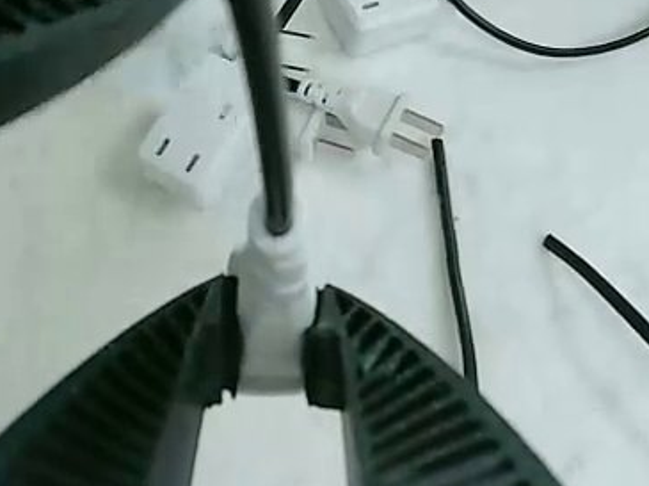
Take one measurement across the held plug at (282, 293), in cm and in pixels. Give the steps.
Physical size ~ 1.2 cm
Edge pixels: (239, 297), (315, 291)
Size in the image = sqrt((315 - 239)**2 + (297 - 291)**2) = 76 px
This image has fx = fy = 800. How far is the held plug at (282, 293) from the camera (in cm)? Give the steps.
Depth = focal length * physical size / size in the image = 800 * 1.2 / 76 = 12.6 cm
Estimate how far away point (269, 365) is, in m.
0.128
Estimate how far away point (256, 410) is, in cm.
25.5
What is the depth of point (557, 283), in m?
0.281
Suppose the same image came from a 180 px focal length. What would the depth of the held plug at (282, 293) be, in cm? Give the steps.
Depth = focal length * physical size / size in the image = 180 * 1.2 / 76 = 2.8 cm
